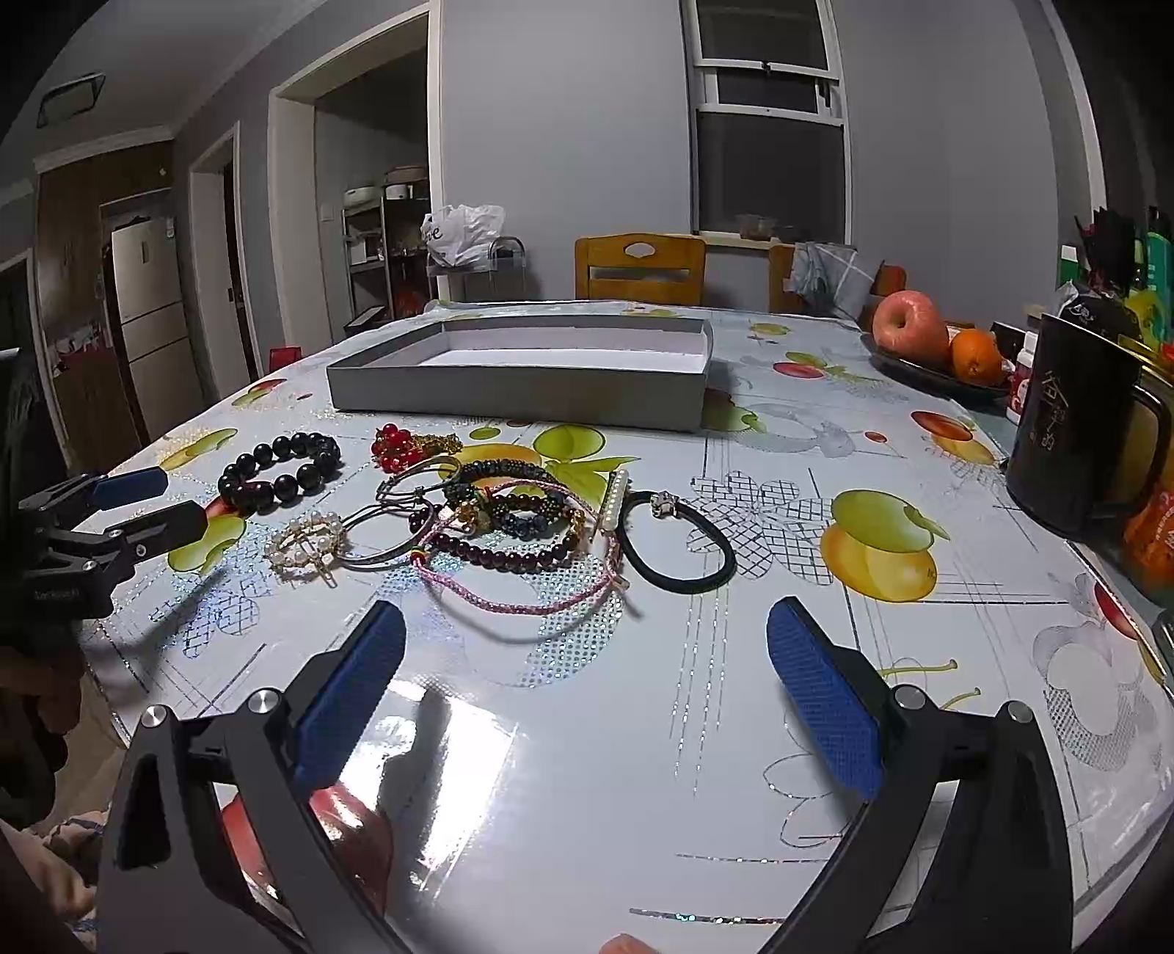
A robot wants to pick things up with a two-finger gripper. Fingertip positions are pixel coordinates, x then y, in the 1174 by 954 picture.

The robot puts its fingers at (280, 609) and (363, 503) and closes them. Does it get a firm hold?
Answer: Yes

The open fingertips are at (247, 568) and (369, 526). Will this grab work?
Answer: Yes

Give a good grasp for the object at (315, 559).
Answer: [[292, 602], [327, 504]]

